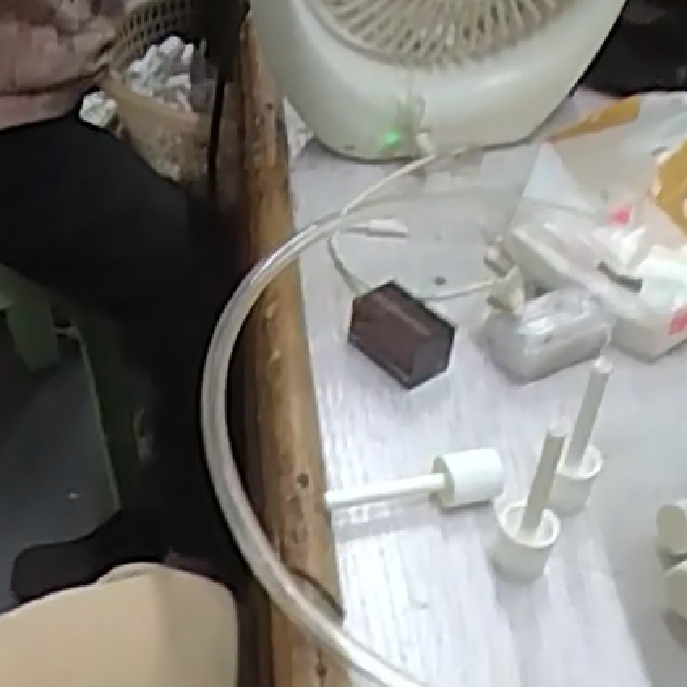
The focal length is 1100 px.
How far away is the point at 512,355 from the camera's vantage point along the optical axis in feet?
1.47

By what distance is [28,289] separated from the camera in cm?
93.1

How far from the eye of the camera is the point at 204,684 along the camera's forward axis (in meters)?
0.40

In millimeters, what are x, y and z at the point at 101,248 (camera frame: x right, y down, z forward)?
(-200, -78, 895)

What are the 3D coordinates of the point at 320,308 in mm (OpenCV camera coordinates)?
(-10, -15, 477)

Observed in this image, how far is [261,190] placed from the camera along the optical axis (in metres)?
0.54

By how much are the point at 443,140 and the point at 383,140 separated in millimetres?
41

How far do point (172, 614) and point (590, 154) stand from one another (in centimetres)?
27.6

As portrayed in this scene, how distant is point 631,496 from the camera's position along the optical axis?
1.372ft

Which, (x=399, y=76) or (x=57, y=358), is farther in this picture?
(x=57, y=358)

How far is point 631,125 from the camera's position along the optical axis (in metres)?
0.50

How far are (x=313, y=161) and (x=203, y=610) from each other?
259 mm

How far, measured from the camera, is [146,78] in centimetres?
103.4

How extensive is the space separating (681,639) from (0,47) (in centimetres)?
68.6

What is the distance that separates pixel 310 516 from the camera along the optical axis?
0.38 m

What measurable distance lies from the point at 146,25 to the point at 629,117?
0.70 meters

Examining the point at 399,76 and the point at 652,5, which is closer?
the point at 399,76

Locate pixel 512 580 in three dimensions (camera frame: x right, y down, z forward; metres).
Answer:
(0.057, 0.080, 0.381)

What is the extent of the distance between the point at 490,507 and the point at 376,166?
0.23 meters

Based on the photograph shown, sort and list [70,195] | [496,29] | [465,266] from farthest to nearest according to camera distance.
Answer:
[70,195] → [496,29] → [465,266]

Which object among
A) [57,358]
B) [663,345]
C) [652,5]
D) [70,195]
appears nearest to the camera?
[663,345]

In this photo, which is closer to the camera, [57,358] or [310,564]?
[310,564]

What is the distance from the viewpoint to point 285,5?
0.56 m
